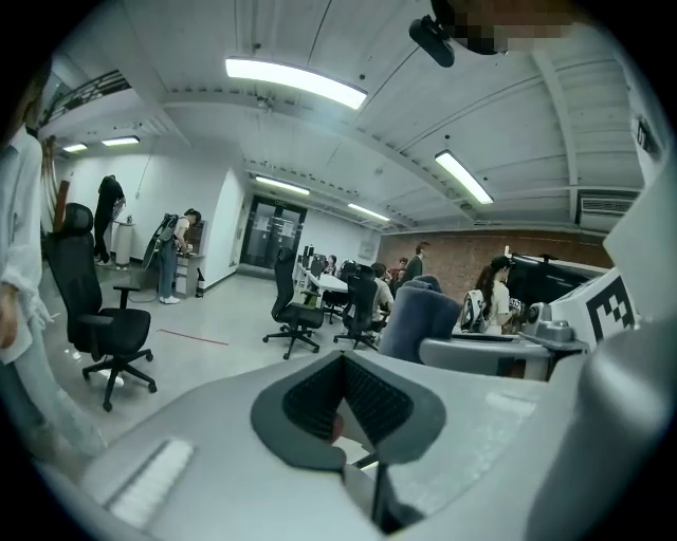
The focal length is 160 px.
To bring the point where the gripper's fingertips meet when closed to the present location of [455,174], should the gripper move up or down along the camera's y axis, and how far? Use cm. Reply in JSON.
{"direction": "up", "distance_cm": 122.9}

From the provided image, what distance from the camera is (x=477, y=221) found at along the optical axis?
8.839ft

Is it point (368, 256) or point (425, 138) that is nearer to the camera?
point (425, 138)

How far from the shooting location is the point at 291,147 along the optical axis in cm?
226.6

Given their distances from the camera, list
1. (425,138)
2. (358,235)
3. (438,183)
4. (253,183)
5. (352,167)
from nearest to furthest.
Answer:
(425,138) < (438,183) < (352,167) < (253,183) < (358,235)

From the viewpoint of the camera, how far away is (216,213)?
7.646ft

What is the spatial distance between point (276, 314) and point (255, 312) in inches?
40.03

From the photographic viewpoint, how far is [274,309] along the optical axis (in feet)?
5.368

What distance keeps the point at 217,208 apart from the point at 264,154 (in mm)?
1405

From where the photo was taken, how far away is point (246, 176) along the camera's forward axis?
10.737ft

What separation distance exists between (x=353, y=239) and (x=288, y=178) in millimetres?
2807

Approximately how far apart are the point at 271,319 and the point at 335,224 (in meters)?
3.721

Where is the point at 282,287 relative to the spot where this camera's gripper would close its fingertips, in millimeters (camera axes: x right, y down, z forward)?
(-607, 104, 1505)

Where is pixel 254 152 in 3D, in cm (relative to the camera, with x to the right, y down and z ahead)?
(-169.3, -238.2, 249.2)

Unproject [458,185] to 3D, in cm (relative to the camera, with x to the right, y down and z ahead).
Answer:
(201.2, -149.5, 215.5)

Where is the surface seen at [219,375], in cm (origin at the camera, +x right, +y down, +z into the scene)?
(-100.0, 85.4, 100.2)

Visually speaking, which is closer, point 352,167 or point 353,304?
point 353,304

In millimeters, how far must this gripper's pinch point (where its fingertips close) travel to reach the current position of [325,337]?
2271

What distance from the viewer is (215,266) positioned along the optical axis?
2760 mm

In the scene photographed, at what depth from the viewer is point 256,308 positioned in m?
2.504

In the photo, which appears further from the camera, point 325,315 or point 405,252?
point 405,252

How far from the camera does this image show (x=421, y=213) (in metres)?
3.793

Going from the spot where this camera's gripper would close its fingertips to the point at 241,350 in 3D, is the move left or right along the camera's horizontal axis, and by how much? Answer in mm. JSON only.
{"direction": "left", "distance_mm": 1033}

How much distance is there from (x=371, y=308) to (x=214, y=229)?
295.9 centimetres

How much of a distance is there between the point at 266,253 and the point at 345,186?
10.179 feet

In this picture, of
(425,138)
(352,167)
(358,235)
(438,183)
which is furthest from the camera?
(358,235)

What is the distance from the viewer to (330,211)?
4.716m
